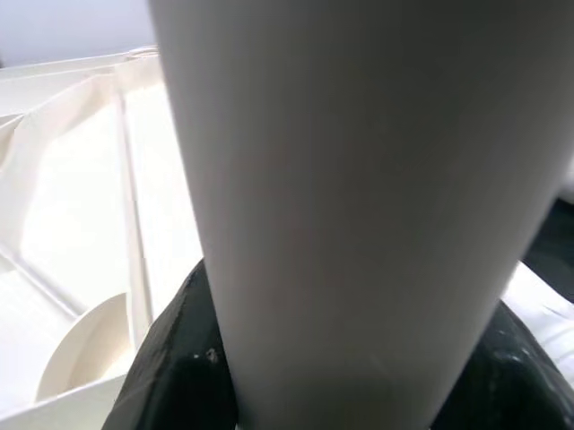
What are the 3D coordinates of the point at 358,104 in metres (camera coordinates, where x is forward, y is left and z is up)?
(0.043, -0.008, 0.012)

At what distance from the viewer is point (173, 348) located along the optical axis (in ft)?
0.191

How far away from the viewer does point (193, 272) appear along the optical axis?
0.232ft

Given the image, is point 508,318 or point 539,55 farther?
point 508,318

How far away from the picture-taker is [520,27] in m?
0.039

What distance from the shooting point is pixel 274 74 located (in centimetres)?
4.3

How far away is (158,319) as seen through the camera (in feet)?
0.213

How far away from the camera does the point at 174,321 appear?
2.44 inches

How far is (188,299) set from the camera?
0.065 metres

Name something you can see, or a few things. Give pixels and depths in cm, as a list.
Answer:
- leg (358,196): 4.8 cm

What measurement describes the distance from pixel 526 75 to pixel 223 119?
0.037m

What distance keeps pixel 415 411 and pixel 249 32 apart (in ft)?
0.204

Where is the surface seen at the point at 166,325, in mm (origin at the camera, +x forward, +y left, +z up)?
(62, 21, -20)

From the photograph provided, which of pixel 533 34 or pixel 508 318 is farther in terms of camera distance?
pixel 508 318

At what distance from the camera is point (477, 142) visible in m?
0.045

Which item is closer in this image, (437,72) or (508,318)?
(437,72)

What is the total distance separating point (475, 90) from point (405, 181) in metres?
0.013
